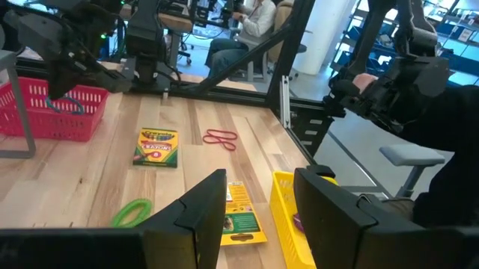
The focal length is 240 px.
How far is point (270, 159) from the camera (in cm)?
50.9
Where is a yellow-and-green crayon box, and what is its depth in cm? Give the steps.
Location: (157, 145)
Edges: (136, 146), (177, 148)
Span in pixels = sqrt((177 - 136)^2 + (148 - 146)^2) = 41 px
Actual span ≈ 7.0 cm
Depth = focal length * actual span / span in pixels = 240 * 7.0 / 41 = 41.0 cm
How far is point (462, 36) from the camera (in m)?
4.312
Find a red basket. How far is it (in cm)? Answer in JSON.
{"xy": [63, 126], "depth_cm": 38.4}
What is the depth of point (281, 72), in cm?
68.1
